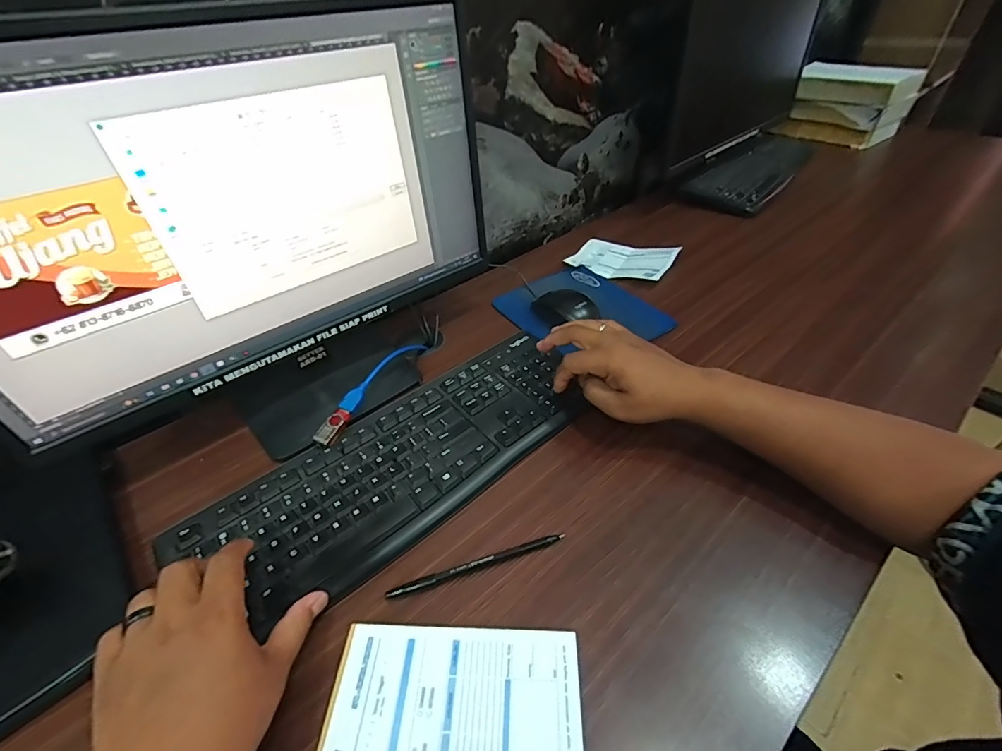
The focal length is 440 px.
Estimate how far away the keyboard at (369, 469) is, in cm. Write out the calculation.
Endpoints: (158, 566), (539, 352)
Real size: about 43.8 cm
Size in pixels = sqrt((539 - 158)^2 + (566 - 352)^2) = 437 px
Distance from the camera = focal length * real size / size in pixels = 440 * 43.8 / 437 = 44.1 cm
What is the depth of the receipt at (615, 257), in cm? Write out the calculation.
Endpoints: (565, 258), (670, 267)
Real size: about 17.4 cm
Size in pixels = sqrt((670 - 565)^2 + (267 - 258)^2) = 105 px
Distance from the camera = focal length * real size / size in pixels = 440 * 17.4 / 105 = 72.9 cm
